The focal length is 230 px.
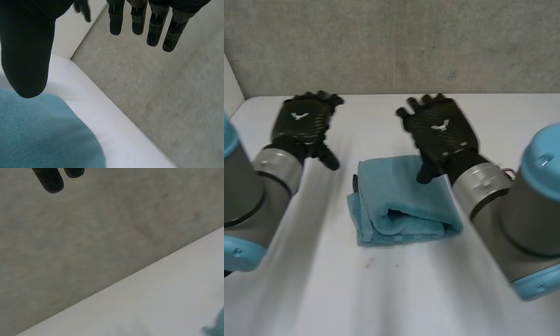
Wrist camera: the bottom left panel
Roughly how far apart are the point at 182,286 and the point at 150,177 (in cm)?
33.9

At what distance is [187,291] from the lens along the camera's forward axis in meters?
0.450

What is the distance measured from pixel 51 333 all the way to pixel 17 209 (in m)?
0.309

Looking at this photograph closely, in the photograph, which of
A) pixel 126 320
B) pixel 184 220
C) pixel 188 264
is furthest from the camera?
pixel 184 220

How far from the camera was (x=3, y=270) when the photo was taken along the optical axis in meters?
0.615

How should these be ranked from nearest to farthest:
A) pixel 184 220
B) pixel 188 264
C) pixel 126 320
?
pixel 126 320 → pixel 188 264 → pixel 184 220

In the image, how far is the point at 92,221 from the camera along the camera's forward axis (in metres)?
0.639

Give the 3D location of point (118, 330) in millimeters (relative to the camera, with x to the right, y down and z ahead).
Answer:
(13, 143, 434)

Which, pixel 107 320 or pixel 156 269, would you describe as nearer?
pixel 107 320

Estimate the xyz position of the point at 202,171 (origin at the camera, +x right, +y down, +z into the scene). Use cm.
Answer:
(28.0, -25.0, 68.2)

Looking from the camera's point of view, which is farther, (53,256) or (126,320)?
(53,256)

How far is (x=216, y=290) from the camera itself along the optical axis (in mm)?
413

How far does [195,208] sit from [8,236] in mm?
528

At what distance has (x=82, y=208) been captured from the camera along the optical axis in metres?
0.630

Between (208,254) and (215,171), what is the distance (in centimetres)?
29.9

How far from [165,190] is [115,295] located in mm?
336

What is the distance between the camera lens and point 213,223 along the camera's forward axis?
0.712 m

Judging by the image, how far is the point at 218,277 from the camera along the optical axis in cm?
45.2

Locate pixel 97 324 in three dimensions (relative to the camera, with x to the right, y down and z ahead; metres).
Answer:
(-0.028, 0.147, 0.491)

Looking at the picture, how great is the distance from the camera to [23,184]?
59.5cm

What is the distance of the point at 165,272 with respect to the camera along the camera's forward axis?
58.4 cm

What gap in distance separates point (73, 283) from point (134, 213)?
0.256m

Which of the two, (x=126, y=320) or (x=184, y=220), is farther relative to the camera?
(x=184, y=220)
